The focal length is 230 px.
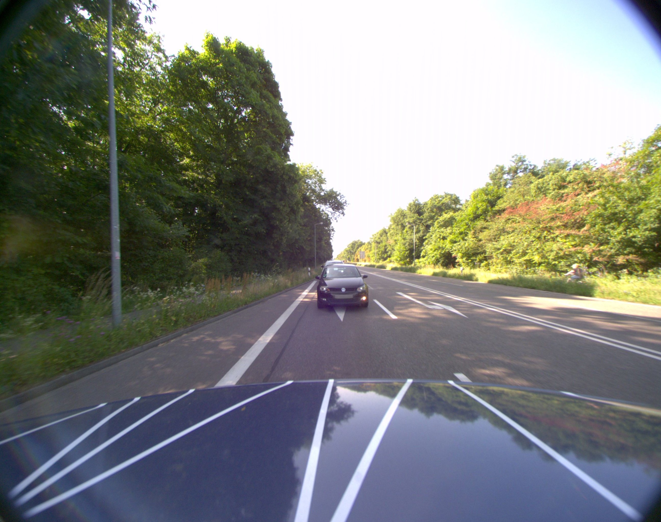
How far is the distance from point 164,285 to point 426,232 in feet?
142

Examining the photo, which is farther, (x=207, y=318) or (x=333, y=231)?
(x=333, y=231)

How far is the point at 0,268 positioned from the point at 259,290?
6437 millimetres

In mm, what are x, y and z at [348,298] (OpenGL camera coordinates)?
(519, -1111, -7311)

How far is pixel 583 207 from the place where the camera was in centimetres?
1544

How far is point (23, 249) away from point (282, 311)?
6.62 m

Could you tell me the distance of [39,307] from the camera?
6165 millimetres

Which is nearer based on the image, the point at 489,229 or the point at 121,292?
the point at 121,292

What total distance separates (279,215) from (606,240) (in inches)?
839

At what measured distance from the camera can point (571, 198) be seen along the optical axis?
637 inches

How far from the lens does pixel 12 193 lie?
5.21 m

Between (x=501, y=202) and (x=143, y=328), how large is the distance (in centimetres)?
3329

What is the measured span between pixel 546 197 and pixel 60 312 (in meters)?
32.3

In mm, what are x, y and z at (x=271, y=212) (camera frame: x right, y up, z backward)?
(-4409, 3728, -16948)

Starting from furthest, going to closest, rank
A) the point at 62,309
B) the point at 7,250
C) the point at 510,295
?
the point at 510,295 → the point at 62,309 → the point at 7,250

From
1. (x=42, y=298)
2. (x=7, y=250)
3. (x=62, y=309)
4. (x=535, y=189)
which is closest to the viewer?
(x=7, y=250)

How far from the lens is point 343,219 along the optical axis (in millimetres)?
41258

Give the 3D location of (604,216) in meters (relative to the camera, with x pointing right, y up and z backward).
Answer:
(16.60, 2.88, -14.14)

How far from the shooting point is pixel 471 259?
1048 inches

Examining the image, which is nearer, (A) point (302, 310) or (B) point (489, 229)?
(A) point (302, 310)

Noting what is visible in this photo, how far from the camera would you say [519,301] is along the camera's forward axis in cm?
937

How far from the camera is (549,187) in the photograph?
20.2 m

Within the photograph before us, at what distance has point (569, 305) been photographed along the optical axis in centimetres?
874
